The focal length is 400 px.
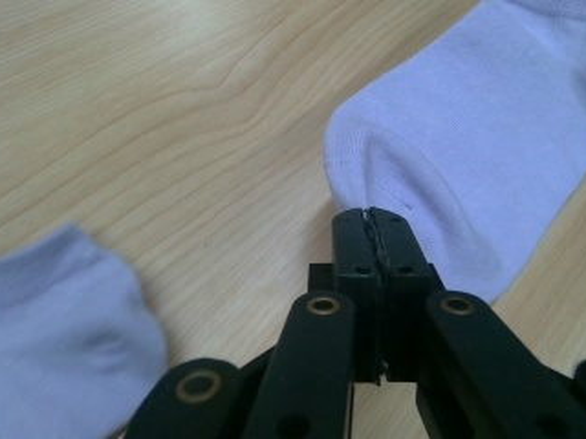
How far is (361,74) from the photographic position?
7.95 inches

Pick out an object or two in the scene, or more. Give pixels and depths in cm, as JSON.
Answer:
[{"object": "flat sock", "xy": [28, 339], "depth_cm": 13.6}]

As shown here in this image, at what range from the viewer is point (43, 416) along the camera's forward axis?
12.3 centimetres

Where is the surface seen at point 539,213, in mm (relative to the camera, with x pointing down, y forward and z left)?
(-2, 130, -85)

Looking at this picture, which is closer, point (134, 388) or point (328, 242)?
point (134, 388)

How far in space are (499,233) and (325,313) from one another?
0.08 meters

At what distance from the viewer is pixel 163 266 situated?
15.5 cm

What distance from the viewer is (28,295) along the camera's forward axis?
0.14 m

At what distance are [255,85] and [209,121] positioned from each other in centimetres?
3.1

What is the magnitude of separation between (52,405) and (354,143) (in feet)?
0.39

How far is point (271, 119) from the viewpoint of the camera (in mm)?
187

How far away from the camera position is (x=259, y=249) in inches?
6.29

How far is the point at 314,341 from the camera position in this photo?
6.2 cm

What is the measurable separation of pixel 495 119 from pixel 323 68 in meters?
0.09

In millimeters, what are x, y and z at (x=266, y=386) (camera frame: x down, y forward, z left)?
(23, 54, 4)

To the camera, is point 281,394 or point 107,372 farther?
point 107,372

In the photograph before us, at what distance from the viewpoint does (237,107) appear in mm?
189

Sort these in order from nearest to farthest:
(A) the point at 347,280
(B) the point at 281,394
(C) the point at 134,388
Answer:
(B) the point at 281,394, (A) the point at 347,280, (C) the point at 134,388
